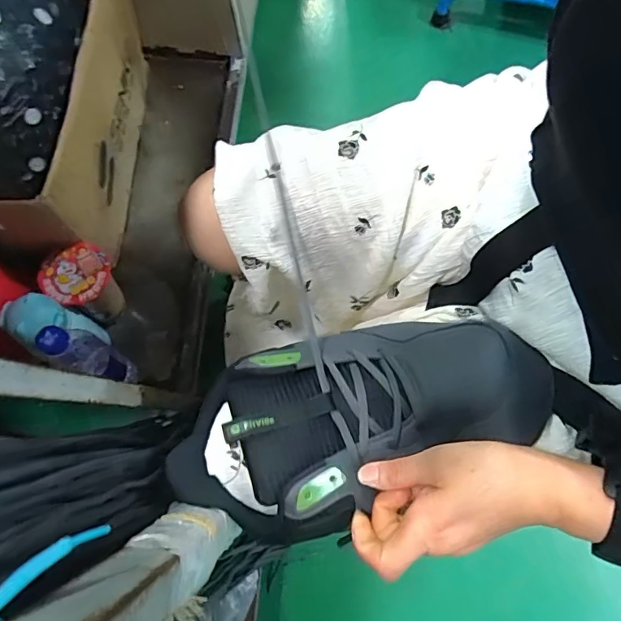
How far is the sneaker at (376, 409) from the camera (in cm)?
38.5
